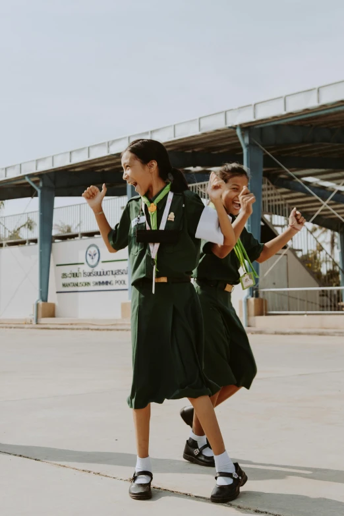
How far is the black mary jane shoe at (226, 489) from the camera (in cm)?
310.4
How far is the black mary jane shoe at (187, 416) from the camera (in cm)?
424.6
